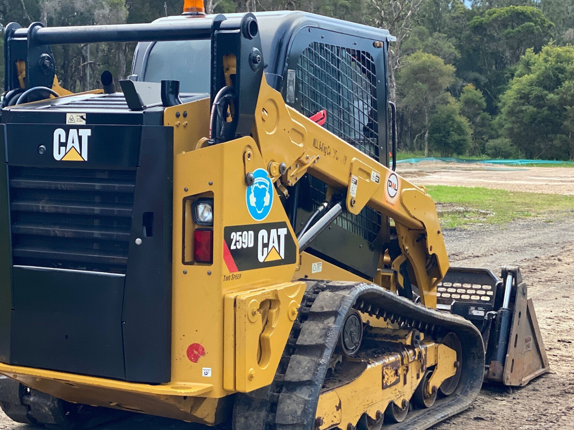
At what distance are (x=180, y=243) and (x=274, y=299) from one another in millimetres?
593

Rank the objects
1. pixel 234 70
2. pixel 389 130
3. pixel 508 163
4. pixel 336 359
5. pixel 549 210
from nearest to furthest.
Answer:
pixel 234 70, pixel 336 359, pixel 389 130, pixel 549 210, pixel 508 163

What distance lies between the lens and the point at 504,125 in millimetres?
63382

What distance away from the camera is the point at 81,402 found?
4.97 meters

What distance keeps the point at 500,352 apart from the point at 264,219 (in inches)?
127

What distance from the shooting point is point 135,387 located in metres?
4.21

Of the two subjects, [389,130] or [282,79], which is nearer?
[282,79]

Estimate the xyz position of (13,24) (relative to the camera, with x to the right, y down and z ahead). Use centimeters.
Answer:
(-163, -114, 511)

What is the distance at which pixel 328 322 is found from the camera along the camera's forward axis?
15.3ft

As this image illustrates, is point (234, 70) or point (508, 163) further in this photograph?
point (508, 163)

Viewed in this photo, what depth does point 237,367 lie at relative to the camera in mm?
4171

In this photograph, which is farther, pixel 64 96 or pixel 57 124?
pixel 64 96

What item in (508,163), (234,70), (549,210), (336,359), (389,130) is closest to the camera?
(234,70)

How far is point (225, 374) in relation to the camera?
4.17 meters

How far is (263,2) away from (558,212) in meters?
30.3

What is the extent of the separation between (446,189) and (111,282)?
2626cm

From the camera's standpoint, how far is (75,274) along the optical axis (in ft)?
14.1

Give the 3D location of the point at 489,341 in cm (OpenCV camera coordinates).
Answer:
(164, 103, 703)

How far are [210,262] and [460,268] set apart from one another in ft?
12.9

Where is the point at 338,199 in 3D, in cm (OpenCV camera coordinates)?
(32, -10, 538)

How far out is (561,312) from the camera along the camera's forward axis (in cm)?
1040

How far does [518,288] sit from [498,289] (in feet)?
0.75

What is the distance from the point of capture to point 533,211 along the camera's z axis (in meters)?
23.2
